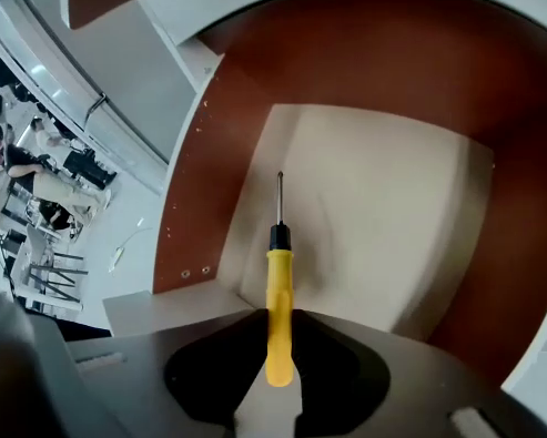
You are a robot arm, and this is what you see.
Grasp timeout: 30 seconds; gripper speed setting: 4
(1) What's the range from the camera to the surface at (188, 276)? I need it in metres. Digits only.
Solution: 0.19
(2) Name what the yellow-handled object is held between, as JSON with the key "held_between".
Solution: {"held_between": "black gripper fingers"}
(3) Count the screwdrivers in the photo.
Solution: One
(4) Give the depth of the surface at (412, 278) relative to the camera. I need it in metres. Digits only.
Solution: 0.11
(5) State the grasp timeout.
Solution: 30 seconds
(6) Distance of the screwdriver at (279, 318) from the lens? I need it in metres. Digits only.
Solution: 0.10
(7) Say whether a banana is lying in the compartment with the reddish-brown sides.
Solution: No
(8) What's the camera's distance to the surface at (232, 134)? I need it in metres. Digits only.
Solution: 0.17
